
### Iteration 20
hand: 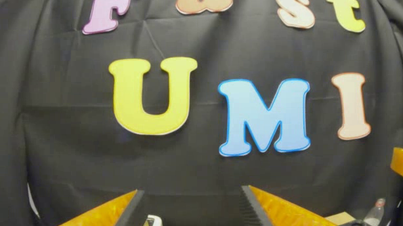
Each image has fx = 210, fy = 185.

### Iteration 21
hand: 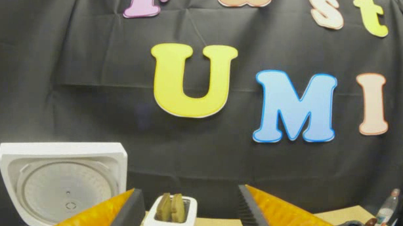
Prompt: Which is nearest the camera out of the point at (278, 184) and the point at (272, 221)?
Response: the point at (272, 221)

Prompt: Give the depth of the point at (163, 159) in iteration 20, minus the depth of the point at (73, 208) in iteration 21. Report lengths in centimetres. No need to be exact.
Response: 42 centimetres


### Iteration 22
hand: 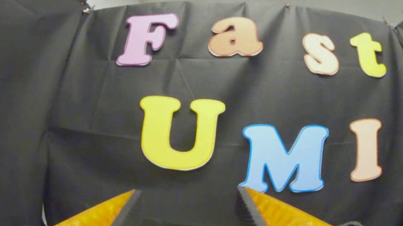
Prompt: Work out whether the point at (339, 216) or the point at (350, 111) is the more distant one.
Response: the point at (350, 111)

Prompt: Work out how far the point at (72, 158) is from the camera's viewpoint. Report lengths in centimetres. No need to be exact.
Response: roughly 84 centimetres

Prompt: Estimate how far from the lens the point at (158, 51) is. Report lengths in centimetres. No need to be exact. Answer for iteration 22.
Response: roughly 96 centimetres

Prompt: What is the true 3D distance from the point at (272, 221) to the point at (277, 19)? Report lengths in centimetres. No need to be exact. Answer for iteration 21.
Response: roughly 92 centimetres

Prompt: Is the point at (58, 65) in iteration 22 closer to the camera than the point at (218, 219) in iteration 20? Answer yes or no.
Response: no

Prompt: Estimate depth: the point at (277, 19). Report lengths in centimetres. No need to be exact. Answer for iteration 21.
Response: roughly 79 centimetres

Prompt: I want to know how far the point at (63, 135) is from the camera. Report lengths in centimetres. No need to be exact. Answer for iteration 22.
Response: roughly 87 centimetres

